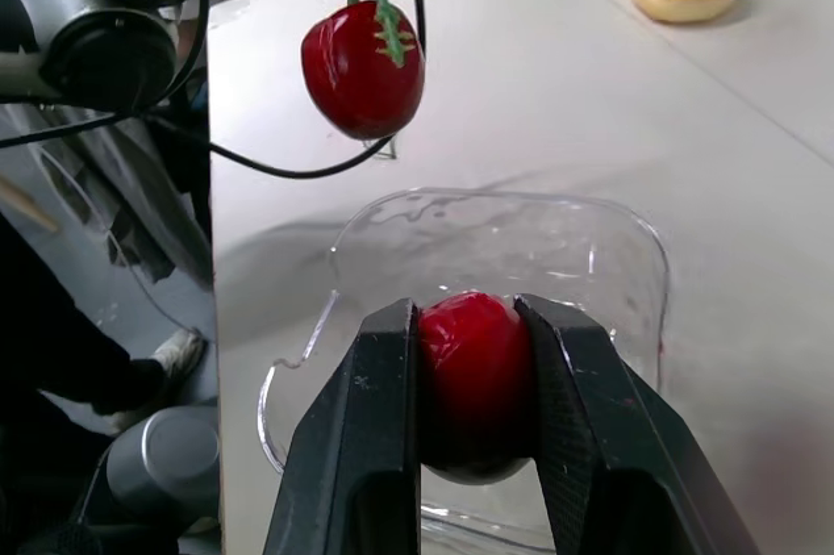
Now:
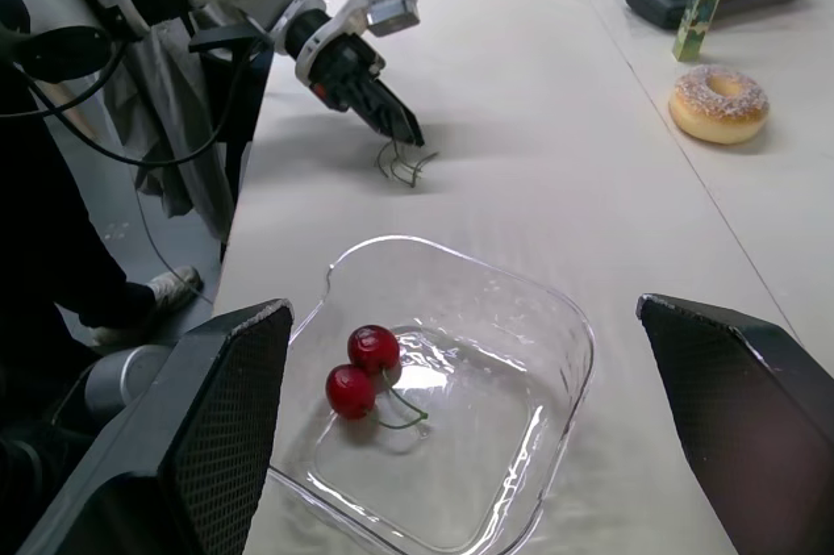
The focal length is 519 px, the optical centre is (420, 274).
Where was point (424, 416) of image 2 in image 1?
hidden
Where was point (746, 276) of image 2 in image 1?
[781, 140]
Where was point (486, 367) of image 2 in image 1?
hidden
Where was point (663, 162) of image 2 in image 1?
[648, 55]
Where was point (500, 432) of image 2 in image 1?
hidden
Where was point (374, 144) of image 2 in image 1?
hidden
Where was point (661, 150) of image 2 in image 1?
[641, 45]
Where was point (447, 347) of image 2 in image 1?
hidden
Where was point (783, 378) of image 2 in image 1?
on the gripper
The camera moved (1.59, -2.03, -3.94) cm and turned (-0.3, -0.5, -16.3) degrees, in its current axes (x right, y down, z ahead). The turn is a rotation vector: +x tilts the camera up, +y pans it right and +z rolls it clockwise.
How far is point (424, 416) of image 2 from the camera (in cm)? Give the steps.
Same point in image 1: hidden, so can't triangulate
Depth ≈ 30.5 cm
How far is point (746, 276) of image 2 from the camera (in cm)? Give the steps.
Same point in image 1: (781, 140)
Lens distortion: small
Corrected for the turn = (781, 140) rotated by (0.3, 0.5, 16.3) degrees = (812, 244)
Disparity in x = 812 − 746 = 66 px
Pixels from centre = 812 − 420 = 392 px
Depth = (focal length × move right − pixels from centre × move ahead) ÷ disparity = (519 × 1.59 − 392 × (-3.94)) ÷ 66 = (825.21 − (-1544.48)) ÷ 66 = 2369.69 ÷ 66 = 35.9 cm
